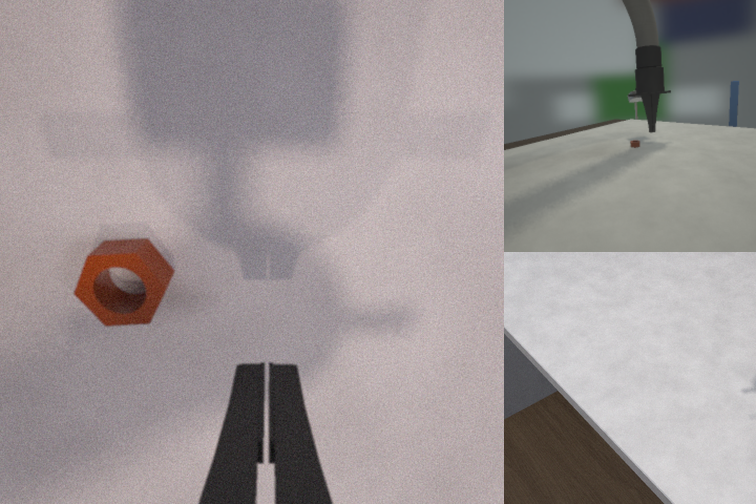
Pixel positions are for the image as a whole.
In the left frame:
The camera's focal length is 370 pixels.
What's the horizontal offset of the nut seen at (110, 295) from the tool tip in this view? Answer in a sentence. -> Lining my fingers up with the nut seen at (110, 295) takes a sideways move of 2.1in to the left.
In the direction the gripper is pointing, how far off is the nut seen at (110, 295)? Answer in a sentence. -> Ignoring sideways offset, the nut seen at (110, 295) is ahead of the fingertips along the approach axis by 1.1in.
